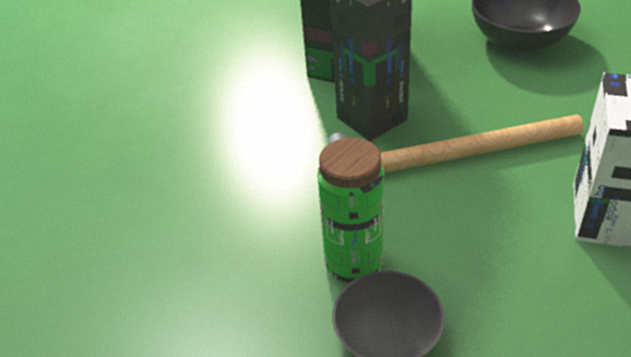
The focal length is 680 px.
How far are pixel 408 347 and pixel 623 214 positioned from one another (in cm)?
26.4

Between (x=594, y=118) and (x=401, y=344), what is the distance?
0.314 metres

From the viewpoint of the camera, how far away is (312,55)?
3.109 ft

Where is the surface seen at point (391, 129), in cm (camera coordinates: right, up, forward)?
(10.0, 6.4, 88.1)

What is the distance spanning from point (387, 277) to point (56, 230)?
1.265ft

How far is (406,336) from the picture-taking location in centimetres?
64.9

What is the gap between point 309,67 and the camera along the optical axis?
3.165 ft

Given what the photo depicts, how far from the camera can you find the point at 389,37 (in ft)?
2.567

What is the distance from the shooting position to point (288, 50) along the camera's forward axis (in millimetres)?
1034

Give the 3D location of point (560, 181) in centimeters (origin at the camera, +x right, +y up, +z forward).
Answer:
(29.2, -0.4, 79.3)

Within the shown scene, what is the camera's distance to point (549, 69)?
0.959m

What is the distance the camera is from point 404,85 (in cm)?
85.0

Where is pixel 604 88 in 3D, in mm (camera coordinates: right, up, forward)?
(291, 90, 668)

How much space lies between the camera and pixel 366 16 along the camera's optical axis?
0.745 m

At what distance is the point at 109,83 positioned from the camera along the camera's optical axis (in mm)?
998
